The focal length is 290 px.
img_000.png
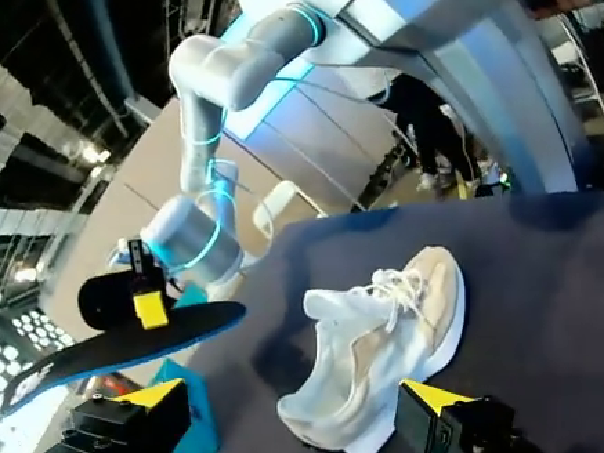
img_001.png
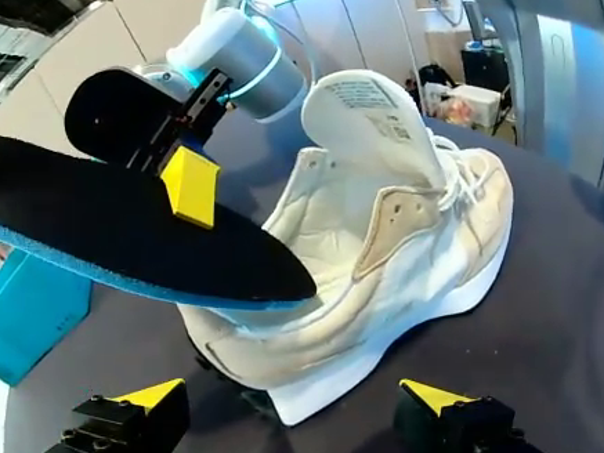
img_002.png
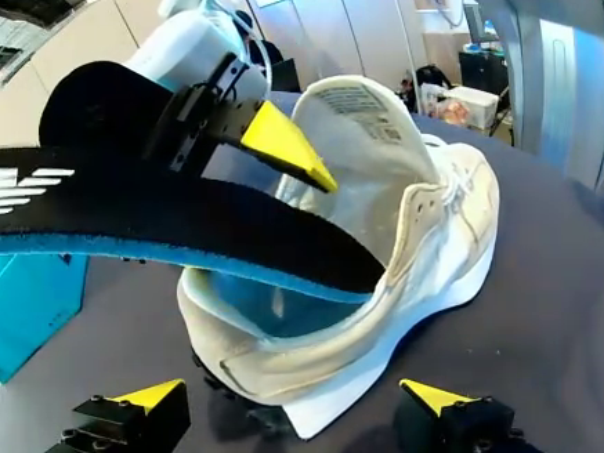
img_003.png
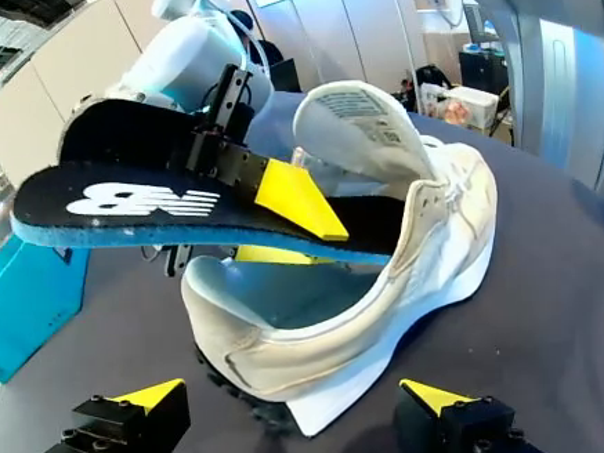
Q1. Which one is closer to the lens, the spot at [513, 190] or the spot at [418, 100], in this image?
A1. spot at [513, 190]

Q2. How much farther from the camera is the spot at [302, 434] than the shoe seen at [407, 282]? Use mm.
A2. 21

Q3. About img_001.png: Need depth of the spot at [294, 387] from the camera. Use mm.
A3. 154

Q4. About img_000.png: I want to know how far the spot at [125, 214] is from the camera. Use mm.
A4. 2095

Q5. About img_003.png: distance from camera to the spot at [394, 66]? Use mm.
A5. 2395

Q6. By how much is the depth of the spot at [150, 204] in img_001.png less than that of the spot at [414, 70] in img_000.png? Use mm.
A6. 533

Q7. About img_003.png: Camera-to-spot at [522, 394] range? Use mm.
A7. 126

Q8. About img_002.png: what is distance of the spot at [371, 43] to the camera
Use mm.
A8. 2195

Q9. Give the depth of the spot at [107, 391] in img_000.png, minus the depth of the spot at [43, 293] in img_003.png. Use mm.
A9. 2780

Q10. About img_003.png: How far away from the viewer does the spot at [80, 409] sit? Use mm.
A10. 53

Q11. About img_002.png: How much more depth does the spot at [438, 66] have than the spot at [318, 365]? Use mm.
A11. 2258

